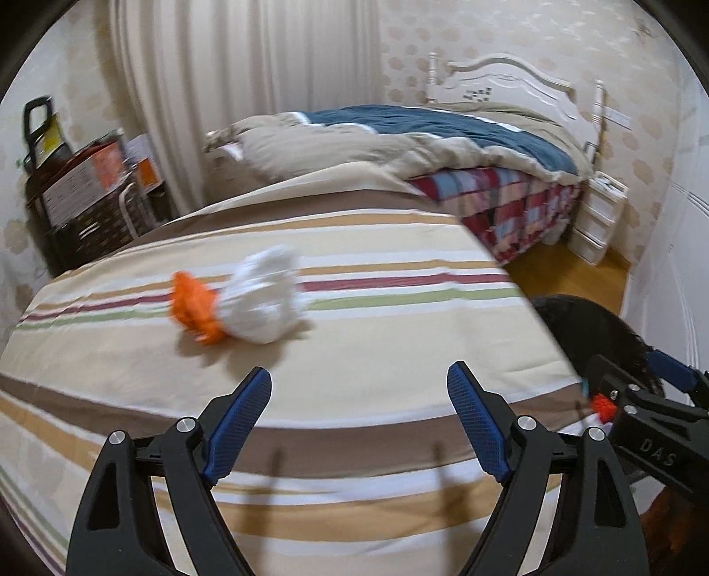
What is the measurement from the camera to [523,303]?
202mm

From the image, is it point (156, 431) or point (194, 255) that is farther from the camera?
point (194, 255)

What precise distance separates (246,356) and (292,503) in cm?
10.4

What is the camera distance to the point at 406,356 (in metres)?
0.172

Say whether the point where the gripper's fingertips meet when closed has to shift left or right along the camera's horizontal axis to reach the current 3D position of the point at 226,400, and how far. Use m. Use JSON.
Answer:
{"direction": "left", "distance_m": 0.047}

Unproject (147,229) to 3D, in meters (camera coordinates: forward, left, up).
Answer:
(1.032, 1.042, 0.341)

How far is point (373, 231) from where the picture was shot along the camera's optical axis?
0.285 meters

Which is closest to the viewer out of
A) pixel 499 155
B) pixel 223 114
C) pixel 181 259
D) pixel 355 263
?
pixel 355 263

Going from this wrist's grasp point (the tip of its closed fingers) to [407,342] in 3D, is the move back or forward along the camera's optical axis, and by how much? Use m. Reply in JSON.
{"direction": "forward", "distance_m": 0.050}

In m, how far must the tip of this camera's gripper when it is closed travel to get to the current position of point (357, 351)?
0.047

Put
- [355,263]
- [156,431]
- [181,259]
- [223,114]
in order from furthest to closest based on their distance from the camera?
1. [223,114]
2. [181,259]
3. [355,263]
4. [156,431]

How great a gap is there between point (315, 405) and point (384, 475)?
0.188ft

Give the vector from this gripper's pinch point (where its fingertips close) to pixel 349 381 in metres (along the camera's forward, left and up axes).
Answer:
(0.030, 0.004, -0.016)

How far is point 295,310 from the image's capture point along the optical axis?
182 millimetres

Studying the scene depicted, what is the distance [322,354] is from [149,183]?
1739 mm

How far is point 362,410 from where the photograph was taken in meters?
0.146

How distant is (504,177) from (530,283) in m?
0.776

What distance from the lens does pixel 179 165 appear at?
1.382 m

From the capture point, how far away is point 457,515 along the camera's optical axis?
9.7 centimetres

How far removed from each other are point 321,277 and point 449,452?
0.556 feet

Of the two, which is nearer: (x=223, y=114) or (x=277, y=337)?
(x=277, y=337)

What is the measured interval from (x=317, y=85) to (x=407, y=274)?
2182 mm

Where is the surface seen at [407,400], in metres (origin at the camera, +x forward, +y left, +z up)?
(0.149, -0.030, -0.060)

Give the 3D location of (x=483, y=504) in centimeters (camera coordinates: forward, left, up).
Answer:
(9.9, -6.6, -10.6)

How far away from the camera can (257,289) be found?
15.4 centimetres

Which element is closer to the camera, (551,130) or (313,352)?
(313,352)

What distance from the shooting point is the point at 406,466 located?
0.395 ft
